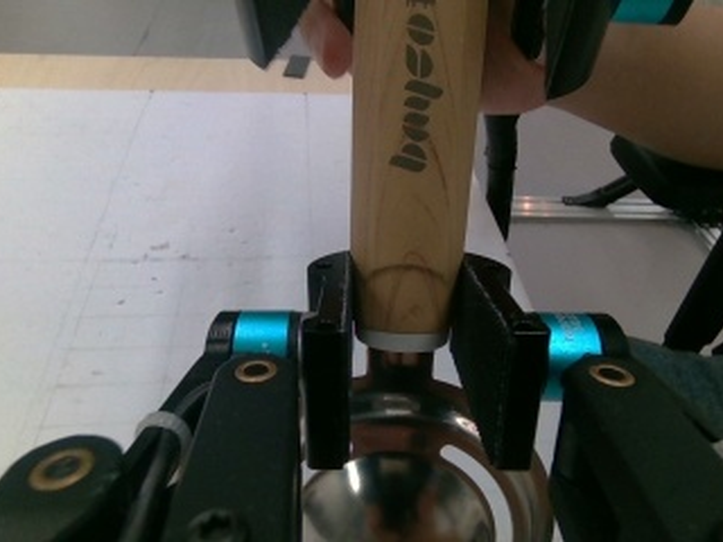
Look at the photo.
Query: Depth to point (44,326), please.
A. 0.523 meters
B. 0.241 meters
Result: B
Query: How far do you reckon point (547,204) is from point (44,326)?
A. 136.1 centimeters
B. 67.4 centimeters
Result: A
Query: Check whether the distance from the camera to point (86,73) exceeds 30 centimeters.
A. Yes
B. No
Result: A
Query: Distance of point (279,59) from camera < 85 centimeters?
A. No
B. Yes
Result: B
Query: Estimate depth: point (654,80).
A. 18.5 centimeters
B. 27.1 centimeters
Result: B
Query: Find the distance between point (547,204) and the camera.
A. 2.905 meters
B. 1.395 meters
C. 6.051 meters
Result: B
